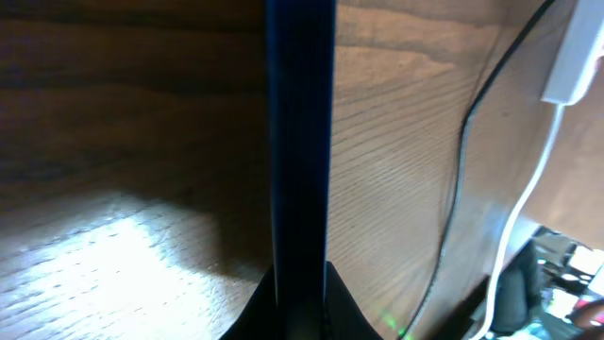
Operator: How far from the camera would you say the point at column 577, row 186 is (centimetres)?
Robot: The depth is 69.1 cm.
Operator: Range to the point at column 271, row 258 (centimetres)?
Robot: 13.8 cm or so.
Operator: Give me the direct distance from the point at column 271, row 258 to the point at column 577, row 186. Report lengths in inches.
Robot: I get 33.2 in.
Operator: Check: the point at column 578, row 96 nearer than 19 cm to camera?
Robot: no
